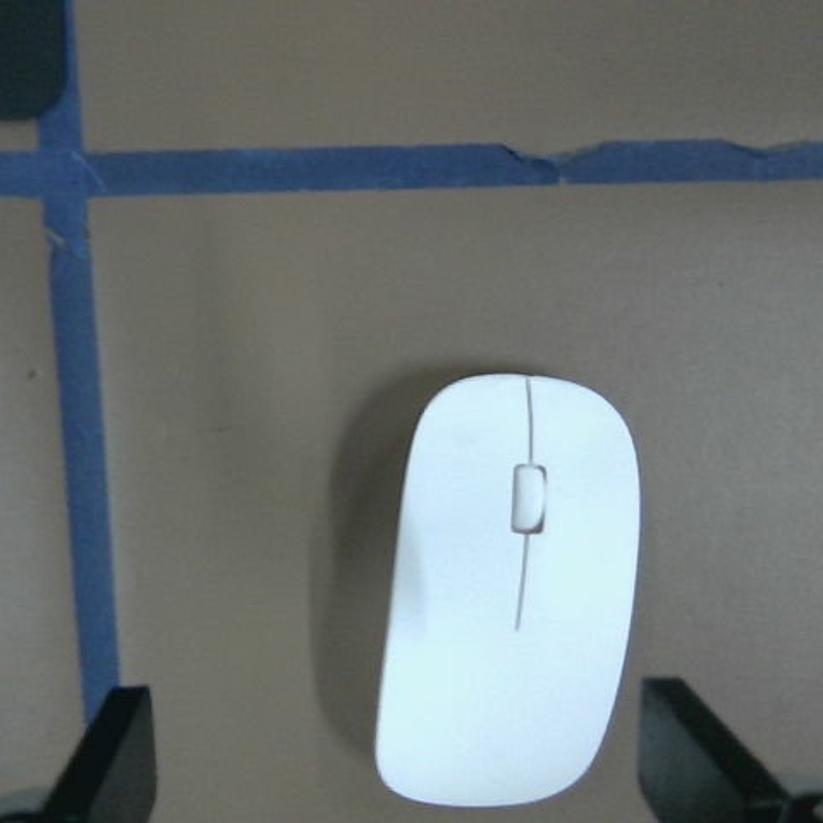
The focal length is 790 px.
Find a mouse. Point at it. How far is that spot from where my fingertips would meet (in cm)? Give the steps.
Where the fingertips would meet: pixel (392, 705), depth ≈ 16.0 cm
Mouse: pixel (521, 497), depth ≈ 18.1 cm
Ahead = object depth − fingertip depth = 18.1 − 16.0 = 2.1 cm
Right of the fingertips ≈ 3.1 cm
Down from the fingertips ≈ -3.9 cm
Distance = √(ahead² + right² + down²) = √(2.1² + 3.1² + (-3.9)²) = 5.4 cm
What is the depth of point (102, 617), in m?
0.20
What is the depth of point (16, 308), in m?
0.18
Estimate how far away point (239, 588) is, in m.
0.20
